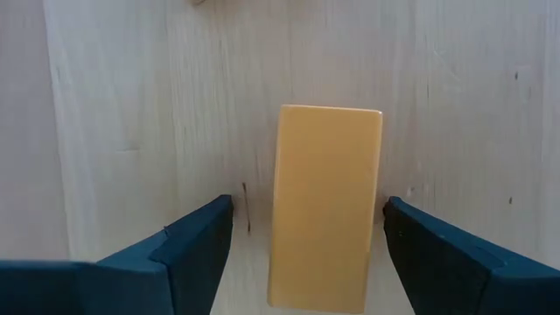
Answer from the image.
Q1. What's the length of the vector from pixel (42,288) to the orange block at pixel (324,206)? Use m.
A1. 0.064 m

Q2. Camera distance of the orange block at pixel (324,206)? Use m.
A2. 0.083 m

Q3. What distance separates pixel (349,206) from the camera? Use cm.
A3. 8.3 cm

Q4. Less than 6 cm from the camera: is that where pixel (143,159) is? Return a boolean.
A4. false

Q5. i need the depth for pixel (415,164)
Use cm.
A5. 10.9 cm

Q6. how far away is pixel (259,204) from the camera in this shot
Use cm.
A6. 11.2 cm

